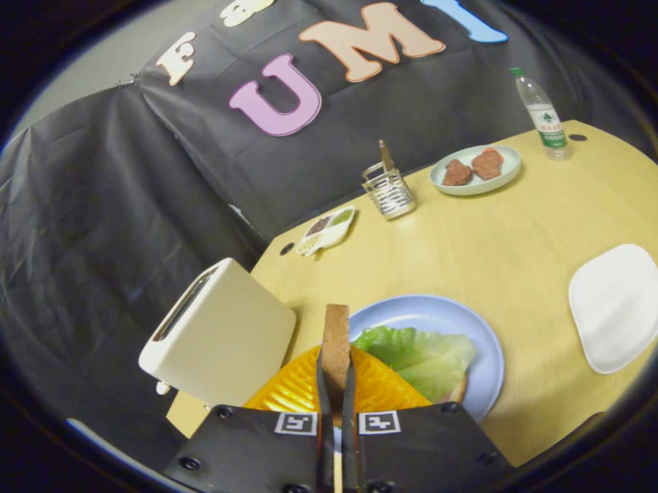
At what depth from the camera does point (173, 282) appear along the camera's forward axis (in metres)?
0.669

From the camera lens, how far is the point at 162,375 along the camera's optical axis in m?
0.170

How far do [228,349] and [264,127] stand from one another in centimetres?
86.3

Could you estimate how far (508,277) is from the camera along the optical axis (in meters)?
0.223

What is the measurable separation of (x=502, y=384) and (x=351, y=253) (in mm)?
394

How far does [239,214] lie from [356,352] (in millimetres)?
1001

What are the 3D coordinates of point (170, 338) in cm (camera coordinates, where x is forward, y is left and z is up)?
(20.2, 17.6, -11.4)

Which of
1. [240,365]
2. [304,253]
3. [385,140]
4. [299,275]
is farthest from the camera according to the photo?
[385,140]

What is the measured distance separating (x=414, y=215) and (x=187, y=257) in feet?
2.431

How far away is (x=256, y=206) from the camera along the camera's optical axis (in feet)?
3.315

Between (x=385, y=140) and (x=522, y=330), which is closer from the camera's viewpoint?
(x=522, y=330)

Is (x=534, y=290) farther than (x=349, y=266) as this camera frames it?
No

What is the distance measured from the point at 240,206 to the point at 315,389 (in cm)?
103.3

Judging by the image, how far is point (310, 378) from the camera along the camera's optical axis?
10.0 centimetres

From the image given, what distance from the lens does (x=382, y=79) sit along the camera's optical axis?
567 millimetres

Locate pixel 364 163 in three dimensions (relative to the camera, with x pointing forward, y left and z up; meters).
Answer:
(0.798, -0.124, 0.340)

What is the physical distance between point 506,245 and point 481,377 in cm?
20.9

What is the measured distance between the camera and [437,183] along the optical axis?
486 mm

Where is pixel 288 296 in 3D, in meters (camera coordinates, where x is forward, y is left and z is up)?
(0.495, 0.086, -0.120)

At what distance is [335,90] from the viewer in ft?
2.086

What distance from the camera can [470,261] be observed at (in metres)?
0.283

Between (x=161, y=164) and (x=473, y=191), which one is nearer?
(x=473, y=191)

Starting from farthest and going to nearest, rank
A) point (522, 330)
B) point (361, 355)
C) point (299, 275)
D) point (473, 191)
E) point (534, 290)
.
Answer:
point (299, 275) → point (473, 191) → point (534, 290) → point (522, 330) → point (361, 355)
